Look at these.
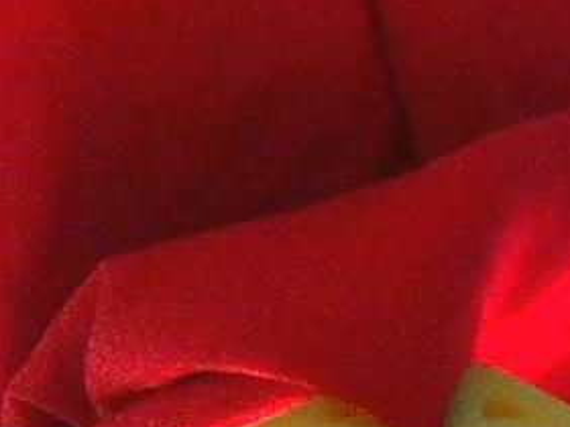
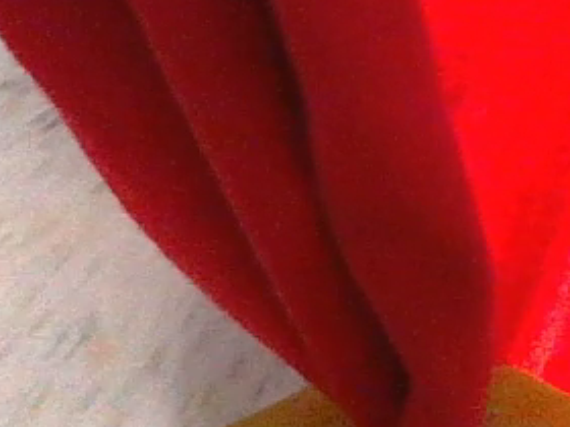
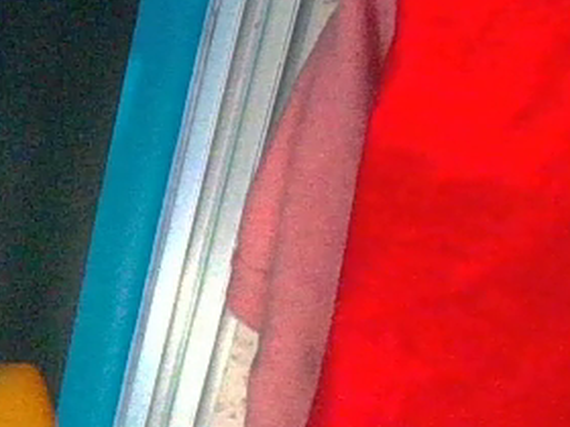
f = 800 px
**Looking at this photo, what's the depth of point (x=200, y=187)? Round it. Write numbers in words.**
twenty-six centimetres

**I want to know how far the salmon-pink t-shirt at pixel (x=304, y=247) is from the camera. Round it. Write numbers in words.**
twenty centimetres

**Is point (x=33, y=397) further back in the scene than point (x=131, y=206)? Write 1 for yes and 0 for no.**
0

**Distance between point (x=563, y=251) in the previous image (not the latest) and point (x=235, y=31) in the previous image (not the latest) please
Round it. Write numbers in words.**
eight centimetres

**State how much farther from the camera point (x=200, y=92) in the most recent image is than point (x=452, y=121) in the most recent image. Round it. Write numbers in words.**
eight centimetres

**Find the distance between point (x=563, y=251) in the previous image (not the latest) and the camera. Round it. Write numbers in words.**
sixteen centimetres

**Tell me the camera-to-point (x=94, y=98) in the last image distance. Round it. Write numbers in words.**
twenty-eight centimetres

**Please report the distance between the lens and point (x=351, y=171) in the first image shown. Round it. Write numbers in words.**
twenty-four centimetres

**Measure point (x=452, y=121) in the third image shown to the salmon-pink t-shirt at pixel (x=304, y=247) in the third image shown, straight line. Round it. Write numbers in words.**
five centimetres

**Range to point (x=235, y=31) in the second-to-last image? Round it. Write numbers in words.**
thirteen centimetres

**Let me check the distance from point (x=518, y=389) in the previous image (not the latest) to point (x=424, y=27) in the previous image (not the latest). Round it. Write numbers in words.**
eight centimetres

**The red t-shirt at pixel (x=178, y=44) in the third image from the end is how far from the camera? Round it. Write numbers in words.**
twenty centimetres

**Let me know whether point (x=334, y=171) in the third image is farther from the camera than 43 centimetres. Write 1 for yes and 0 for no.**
0

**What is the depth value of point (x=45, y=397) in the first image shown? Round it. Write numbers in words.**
twenty centimetres

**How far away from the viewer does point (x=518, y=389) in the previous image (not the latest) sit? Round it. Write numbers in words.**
eight centimetres

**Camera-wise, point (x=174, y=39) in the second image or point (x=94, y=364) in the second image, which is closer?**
point (x=174, y=39) in the second image

